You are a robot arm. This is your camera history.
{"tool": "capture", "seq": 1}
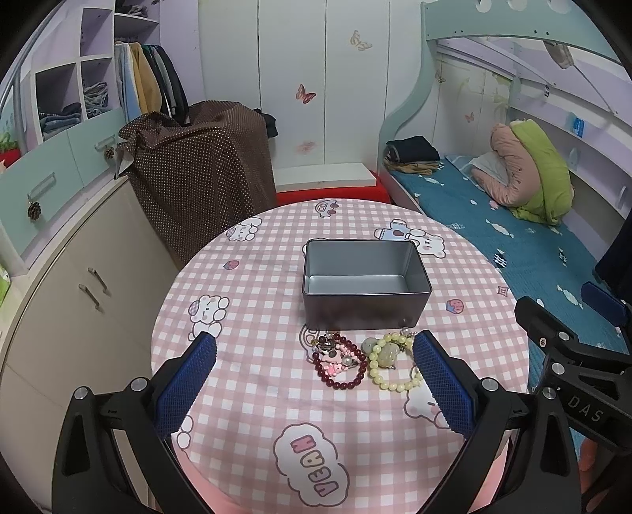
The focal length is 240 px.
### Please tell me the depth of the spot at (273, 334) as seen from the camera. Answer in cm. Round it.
29

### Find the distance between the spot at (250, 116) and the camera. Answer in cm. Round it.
95

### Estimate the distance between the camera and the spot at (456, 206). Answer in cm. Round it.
108

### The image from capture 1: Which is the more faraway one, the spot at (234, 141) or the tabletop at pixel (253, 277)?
spot at (234, 141)

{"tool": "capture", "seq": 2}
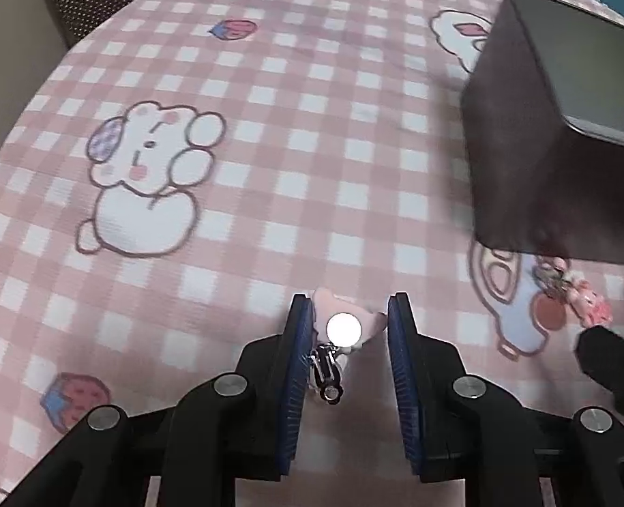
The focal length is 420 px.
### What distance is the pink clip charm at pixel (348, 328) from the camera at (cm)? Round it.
13

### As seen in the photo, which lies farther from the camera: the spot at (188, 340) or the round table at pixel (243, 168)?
round table at pixel (243, 168)

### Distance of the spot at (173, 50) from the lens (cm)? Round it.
20

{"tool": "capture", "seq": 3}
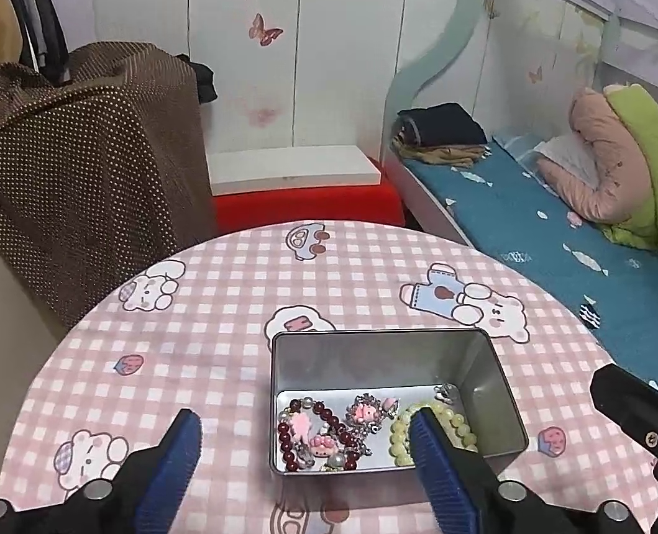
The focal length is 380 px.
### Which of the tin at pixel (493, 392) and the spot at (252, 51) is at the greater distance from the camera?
spot at (252, 51)

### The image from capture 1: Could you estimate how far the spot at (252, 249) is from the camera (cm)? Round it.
42

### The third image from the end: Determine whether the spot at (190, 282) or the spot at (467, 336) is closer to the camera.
spot at (467, 336)

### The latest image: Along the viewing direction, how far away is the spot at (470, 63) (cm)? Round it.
142

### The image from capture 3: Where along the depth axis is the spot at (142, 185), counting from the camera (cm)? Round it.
71

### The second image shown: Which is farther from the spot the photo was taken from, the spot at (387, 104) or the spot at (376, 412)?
spot at (387, 104)

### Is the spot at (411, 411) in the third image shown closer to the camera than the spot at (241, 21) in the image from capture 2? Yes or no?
no

